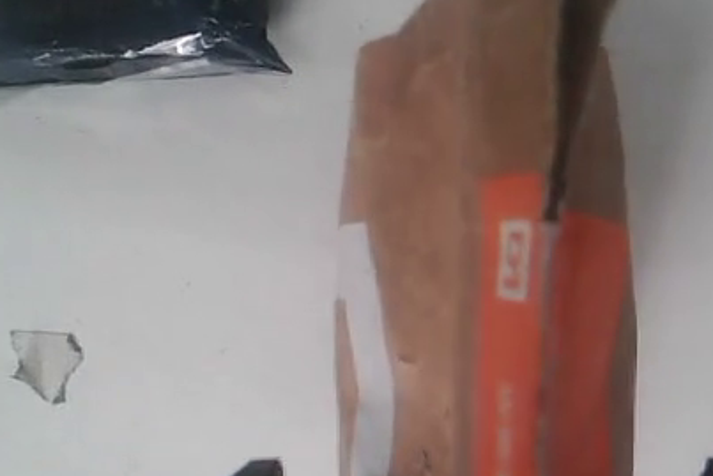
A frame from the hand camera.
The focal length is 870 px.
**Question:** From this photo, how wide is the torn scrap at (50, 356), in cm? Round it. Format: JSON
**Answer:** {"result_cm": 2}

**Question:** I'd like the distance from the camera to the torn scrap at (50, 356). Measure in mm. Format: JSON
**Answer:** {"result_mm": 267}

